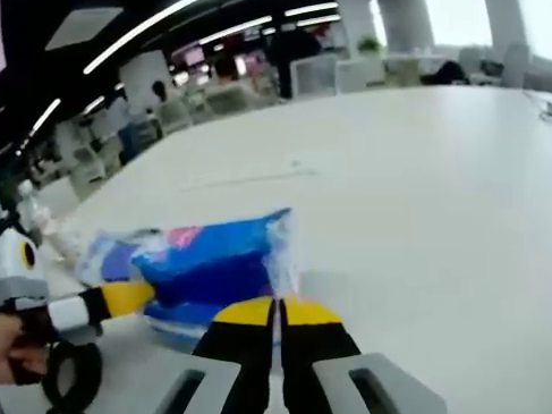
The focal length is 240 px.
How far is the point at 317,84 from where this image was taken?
180.1cm

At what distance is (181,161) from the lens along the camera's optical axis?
2.012 feet

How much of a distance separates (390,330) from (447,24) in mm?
4181

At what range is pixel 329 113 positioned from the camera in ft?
2.05

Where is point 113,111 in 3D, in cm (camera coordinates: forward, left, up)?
(255.1, 222.9, 127.3)

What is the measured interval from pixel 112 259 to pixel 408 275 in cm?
36.3

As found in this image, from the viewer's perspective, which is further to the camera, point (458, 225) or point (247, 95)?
point (247, 95)

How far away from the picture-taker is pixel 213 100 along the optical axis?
213.3 centimetres

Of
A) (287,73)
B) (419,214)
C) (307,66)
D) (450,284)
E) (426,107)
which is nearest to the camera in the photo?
(450,284)

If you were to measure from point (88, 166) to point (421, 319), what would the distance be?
135.83 inches

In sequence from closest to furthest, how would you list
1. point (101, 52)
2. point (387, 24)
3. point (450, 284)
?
1. point (450, 284)
2. point (101, 52)
3. point (387, 24)

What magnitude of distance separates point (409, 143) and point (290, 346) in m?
0.41

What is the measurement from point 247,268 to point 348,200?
185mm

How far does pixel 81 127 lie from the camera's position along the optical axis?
3834 mm

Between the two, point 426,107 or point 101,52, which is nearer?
point 426,107

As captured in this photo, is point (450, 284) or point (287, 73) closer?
point (450, 284)

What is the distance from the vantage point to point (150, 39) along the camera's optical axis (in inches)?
144.49

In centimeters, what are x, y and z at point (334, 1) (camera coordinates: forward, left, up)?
(366.6, -130.9, 441.7)

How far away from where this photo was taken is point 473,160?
0.892 ft

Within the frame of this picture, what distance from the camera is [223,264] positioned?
0.481ft

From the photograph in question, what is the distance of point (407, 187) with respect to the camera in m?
0.27

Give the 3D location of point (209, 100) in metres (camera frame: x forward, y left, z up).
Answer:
(2.149, 0.665, 1.052)

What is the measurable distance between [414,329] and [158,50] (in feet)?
18.91
